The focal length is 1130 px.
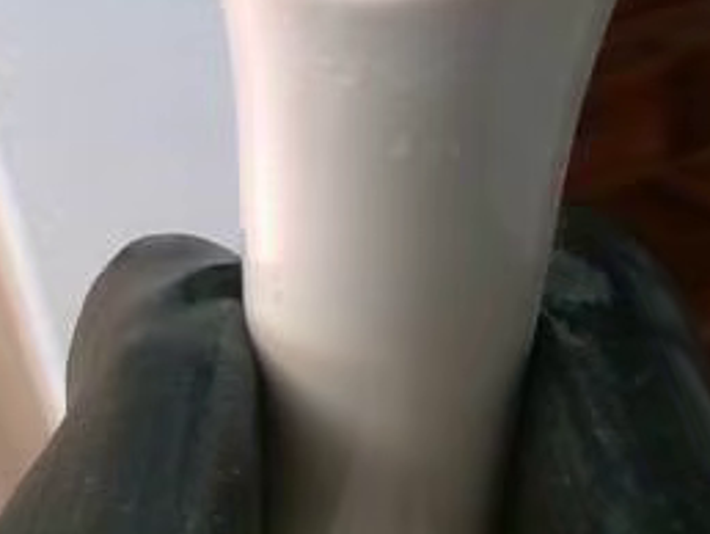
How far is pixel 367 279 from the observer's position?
0.228ft

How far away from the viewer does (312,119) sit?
0.215 ft

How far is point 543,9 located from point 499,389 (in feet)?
0.092

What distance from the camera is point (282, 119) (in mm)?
67

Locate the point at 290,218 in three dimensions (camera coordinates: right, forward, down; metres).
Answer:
(-0.004, 0.070, -0.003)

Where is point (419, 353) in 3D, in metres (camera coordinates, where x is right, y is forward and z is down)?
(0.004, 0.073, 0.006)

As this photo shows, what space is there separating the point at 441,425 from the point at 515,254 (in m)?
0.014

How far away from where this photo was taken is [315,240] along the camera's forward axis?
0.070 m

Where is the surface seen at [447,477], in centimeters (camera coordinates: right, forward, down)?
(0.7, 8.2, 1.5)

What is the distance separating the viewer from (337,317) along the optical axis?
0.072m

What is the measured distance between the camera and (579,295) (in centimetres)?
8.0

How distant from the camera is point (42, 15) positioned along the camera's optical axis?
0.324 m

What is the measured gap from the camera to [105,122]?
0.344 metres

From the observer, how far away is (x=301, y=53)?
0.208 ft
